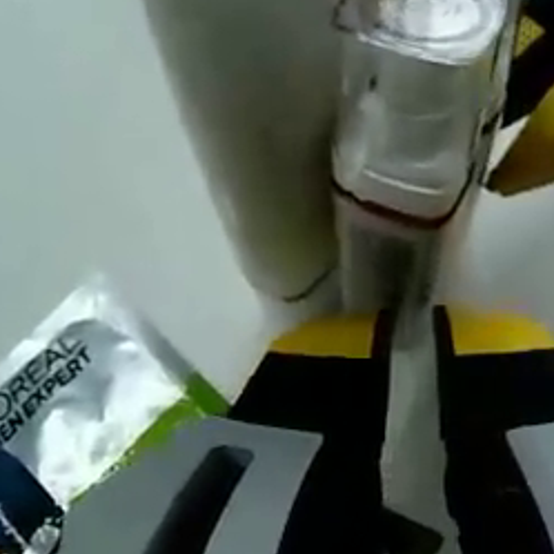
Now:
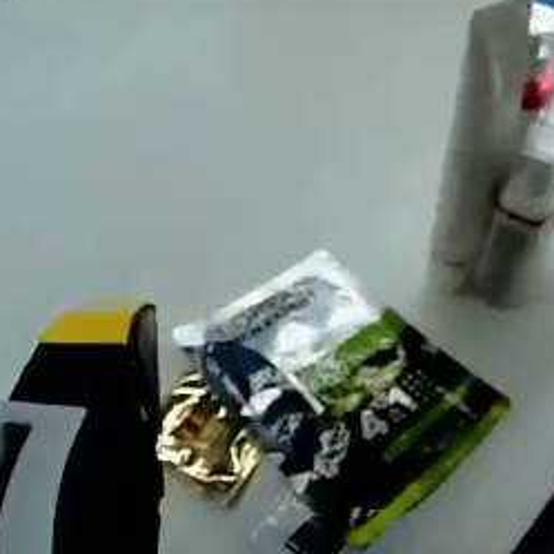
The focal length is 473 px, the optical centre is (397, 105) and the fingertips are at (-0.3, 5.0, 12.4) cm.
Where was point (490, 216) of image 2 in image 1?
[328, 208]
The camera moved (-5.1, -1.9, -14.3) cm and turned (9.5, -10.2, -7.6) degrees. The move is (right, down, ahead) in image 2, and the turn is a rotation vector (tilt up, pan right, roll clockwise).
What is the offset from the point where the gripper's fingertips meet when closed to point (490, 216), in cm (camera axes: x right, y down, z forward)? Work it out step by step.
Match in image 1: (328, 208)
Lens distortion: small
Corrected for the turn = (328, 208) rotated by (-9.5, 10.2, 7.6) degrees = (392, 287)
Shift in x = 392 - 490 = -98 px
Pixels from centre = 392 - 397 = -5 px
Depth = (focal length · move right - pixels from centre · move ahead) / shift = (473 · (-5.1) - (-5) · (-14.3)) / (-98) = (-2412.3 - 71.5) / (-98) = -2483.8 / (-98) = 25.3 cm
Right of the camera ≈ 5.2 cm
Down from the camera ≈ 6.1 cm
From the fingertips = (right, down, depth) - fingertips = (5.2, 6.1, 25.3) - (-0.3, 5.0, 12.4) = (5.5, 1.1, 12.9) cm
Is that point where the fingertips would close? no
